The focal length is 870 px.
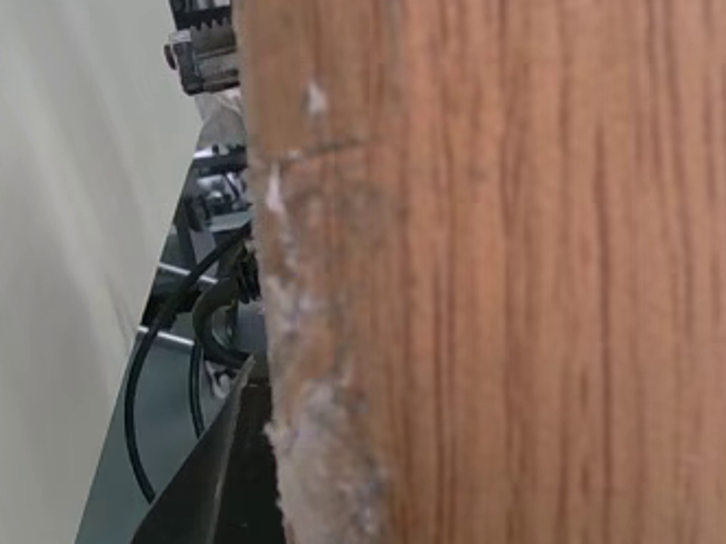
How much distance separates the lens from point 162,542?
2.48 inches

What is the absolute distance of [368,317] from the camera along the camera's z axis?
4.9cm

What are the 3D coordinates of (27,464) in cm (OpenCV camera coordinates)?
(-10.2, 5.9, 26.0)

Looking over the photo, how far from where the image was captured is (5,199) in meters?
0.278

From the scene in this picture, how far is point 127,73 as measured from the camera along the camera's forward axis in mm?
432

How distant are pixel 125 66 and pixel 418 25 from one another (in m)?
0.413

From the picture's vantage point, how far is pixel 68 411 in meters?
0.295

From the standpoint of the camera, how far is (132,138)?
0.418 m

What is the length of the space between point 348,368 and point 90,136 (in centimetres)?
33.8

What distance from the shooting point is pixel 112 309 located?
0.350 metres

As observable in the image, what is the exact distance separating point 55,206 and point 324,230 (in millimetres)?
288

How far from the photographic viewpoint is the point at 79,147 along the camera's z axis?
34.9 cm

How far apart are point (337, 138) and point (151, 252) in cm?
37.7

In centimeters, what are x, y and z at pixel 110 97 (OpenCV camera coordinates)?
(-11.5, -8.0, 39.8)

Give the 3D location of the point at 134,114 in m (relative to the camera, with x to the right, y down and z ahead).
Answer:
(-0.112, -0.077, 0.426)

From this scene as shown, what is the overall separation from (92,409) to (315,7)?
290 mm

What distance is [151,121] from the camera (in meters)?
0.452
